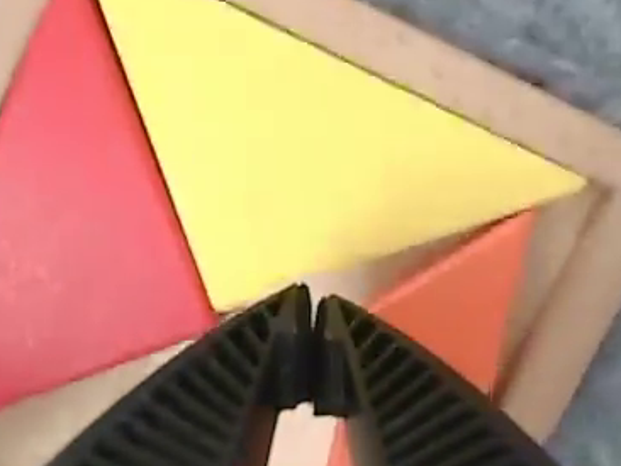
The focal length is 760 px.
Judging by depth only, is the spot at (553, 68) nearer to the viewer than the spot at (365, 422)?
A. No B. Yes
A

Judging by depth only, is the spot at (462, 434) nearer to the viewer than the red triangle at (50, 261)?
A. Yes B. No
A

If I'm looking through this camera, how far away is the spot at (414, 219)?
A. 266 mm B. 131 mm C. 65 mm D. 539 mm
B

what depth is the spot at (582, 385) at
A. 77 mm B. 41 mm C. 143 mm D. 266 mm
C

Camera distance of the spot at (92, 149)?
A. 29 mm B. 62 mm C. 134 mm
C

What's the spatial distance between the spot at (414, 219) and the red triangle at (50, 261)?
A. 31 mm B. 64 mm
B

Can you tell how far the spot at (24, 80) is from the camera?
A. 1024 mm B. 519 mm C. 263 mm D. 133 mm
D

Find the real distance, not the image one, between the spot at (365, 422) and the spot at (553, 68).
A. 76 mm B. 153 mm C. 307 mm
A

